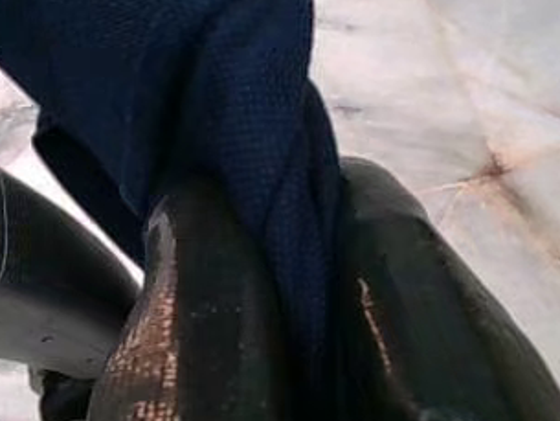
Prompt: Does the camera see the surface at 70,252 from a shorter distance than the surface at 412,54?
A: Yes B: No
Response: A

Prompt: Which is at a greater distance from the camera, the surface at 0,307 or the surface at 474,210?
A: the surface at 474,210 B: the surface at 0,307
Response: A

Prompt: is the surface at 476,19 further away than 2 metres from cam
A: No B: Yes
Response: A

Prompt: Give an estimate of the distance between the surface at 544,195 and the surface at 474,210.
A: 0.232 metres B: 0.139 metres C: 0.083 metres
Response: C

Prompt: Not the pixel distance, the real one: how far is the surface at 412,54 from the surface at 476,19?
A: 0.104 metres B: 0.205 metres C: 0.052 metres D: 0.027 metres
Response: A

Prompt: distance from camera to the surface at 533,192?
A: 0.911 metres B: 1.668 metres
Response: A

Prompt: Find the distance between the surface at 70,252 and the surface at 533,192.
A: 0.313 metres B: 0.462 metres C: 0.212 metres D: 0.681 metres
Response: D

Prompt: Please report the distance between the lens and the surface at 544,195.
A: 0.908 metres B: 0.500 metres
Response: A

